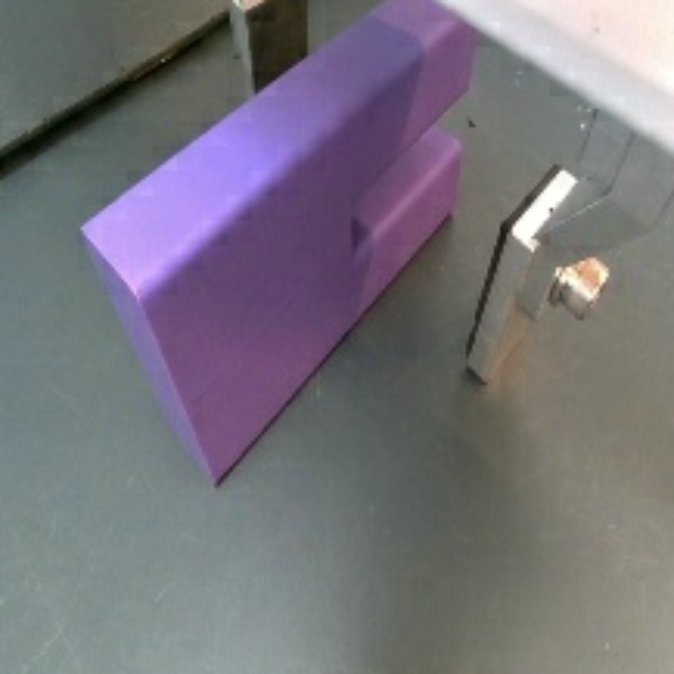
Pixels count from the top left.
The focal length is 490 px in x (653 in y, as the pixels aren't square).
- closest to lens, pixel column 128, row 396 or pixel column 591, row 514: Pixel column 591, row 514
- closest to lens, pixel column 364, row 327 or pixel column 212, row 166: Pixel column 212, row 166
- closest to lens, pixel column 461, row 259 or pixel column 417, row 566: Pixel column 417, row 566
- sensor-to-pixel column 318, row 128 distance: 3.8 in
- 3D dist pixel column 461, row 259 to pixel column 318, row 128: 2.7 in
